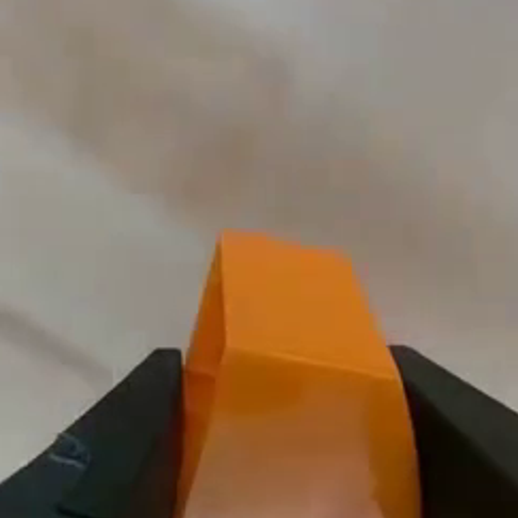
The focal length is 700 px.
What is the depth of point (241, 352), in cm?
8.2
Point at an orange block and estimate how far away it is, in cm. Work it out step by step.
Position in the image: (301, 497)
Edges: (186, 443), (412, 443)
Span in pixels = 412 - 186 = 226 px
Actual span: about 2.7 cm
Distance from the camera = focal length * actual span / span in pixels = 700 * 2.7 / 226 = 8.4 cm
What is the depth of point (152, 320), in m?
0.152
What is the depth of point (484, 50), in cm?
12.5
